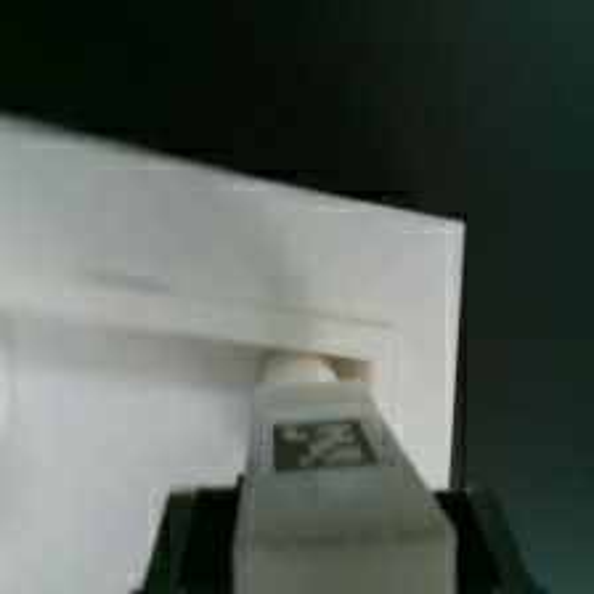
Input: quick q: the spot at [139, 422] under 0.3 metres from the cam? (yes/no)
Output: yes
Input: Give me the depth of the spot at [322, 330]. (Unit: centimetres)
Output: Somewhere near 12.5 centimetres.
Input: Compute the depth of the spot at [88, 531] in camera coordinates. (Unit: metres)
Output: Around 0.144 metres.
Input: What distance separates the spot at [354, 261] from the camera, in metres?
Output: Close to 0.125 metres.
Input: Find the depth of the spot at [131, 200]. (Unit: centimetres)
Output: Approximately 11.6 centimetres.
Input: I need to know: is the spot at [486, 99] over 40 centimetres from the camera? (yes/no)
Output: no
